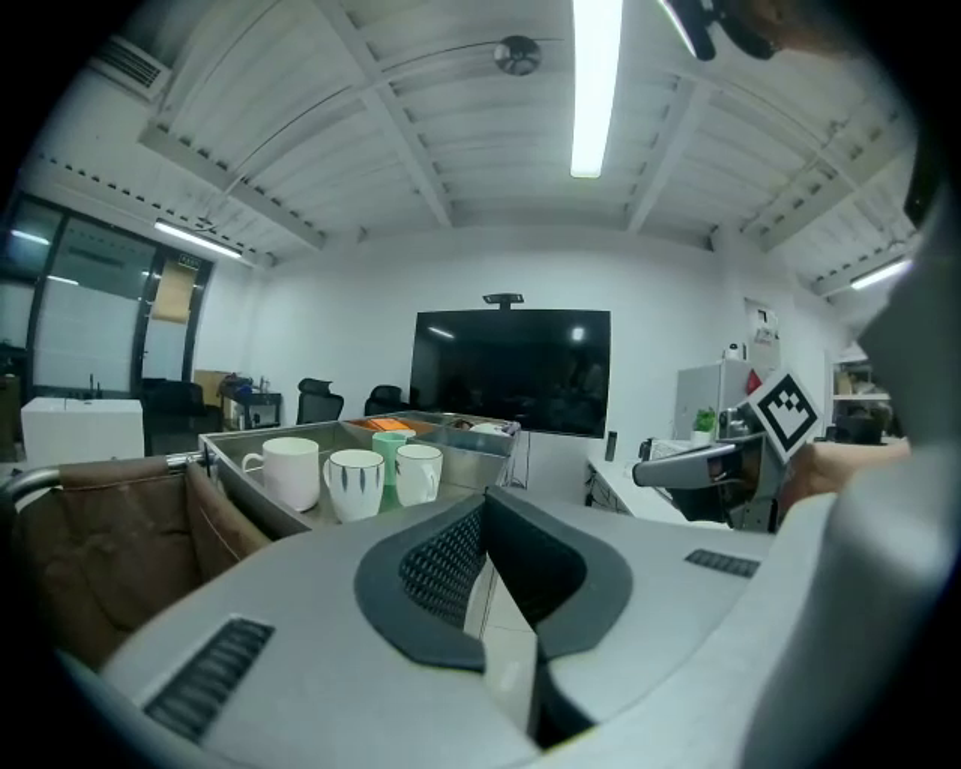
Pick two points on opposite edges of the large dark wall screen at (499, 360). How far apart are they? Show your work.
Real size ≈ 121.3 cm
Edge pixels: (413, 347), (608, 377)
Size in the image = sqrt((608 - 413)^2 + (377 - 347)^2) = 197 px
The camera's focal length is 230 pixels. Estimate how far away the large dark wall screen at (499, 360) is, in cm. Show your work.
Distance from the camera = focal length * real size / size in the image = 230 * 121.3 / 197 = 141.6 cm
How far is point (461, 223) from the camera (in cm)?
195.6
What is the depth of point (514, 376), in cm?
128.3
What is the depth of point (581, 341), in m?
1.174
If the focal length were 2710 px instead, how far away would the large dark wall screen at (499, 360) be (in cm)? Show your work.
Distance from the camera = focal length * real size / size in the image = 2710 * 121.3 / 197 = 1668.6 cm
